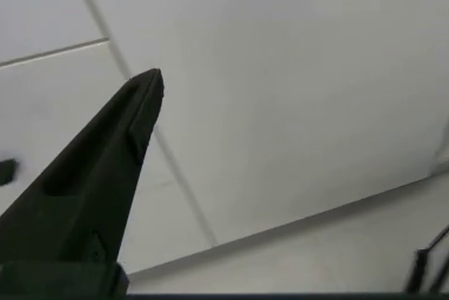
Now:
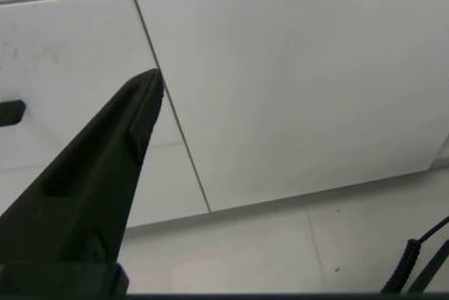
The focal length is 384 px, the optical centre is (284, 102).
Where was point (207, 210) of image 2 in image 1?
[212, 244]
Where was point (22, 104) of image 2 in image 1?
[15, 162]
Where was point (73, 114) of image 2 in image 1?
hidden
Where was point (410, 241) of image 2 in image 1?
[418, 252]
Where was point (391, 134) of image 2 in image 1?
[385, 147]
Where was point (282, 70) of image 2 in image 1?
[267, 98]
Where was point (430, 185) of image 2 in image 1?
[432, 192]
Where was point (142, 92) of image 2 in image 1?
on the gripper
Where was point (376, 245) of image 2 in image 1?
[386, 259]
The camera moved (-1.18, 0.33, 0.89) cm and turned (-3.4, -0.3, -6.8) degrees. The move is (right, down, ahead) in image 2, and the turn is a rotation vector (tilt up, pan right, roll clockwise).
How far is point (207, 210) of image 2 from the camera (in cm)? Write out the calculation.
Match in image 1: (212, 244)
Lens distortion: small
With the camera's turn undone = (212, 244) rotated by (3.4, 0.3, 6.8) degrees = (201, 209)
Disparity in x = 201 - 207 = -6 px, too small to triangulate
Depth: about 60.0 cm
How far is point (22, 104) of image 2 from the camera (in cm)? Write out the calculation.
Match in image 1: (15, 162)
Lens distortion: small
With the camera's turn undone = (15, 162) rotated by (3.4, 0.3, 6.8) degrees = (15, 107)
Disparity in x = 15 - 22 = -7 px, too small to triangulate
Depth: about 34.5 cm
